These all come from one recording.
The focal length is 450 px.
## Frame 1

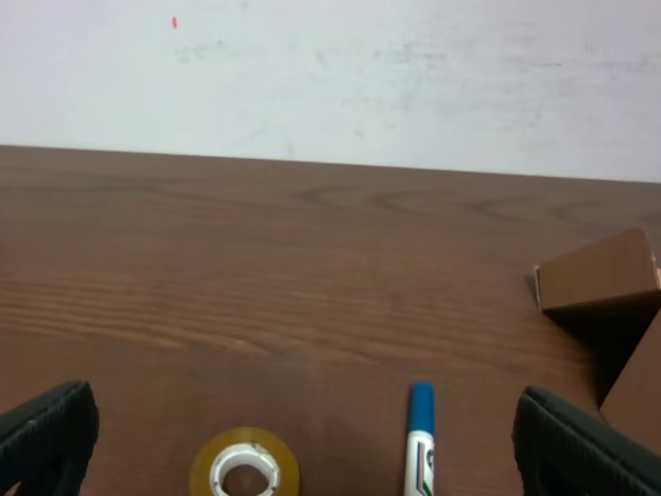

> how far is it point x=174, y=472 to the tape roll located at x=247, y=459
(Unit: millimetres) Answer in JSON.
{"estimate_mm": 44}
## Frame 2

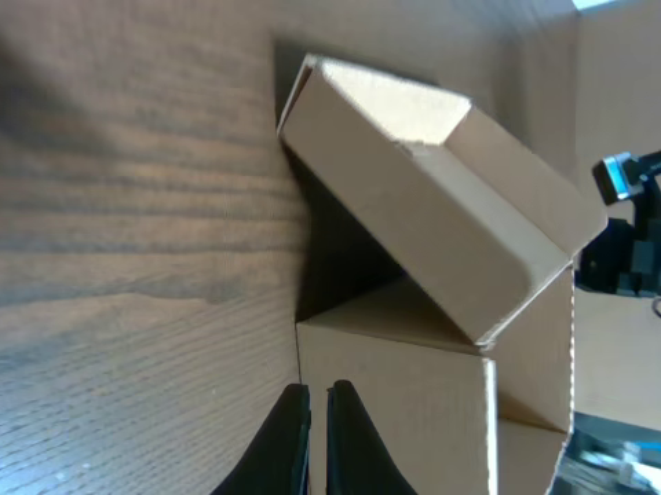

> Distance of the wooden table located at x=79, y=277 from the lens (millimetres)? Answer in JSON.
{"estimate_mm": 147}
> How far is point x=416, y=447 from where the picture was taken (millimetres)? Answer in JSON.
{"estimate_mm": 198}
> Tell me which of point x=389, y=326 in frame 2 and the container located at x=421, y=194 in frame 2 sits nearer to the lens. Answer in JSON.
{"estimate": "container located at x=421, y=194 in frame 2"}
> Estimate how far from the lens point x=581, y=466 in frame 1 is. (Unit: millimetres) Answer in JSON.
{"estimate_mm": 75}
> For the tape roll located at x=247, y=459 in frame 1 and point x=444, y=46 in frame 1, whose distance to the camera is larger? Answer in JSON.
{"estimate": "point x=444, y=46 in frame 1"}
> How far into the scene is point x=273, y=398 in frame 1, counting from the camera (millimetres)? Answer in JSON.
{"estimate_mm": 285}
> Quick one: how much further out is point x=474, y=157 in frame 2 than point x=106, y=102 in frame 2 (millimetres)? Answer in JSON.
{"estimate_mm": 201}
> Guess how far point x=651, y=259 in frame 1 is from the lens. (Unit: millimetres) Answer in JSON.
{"estimate_mm": 261}
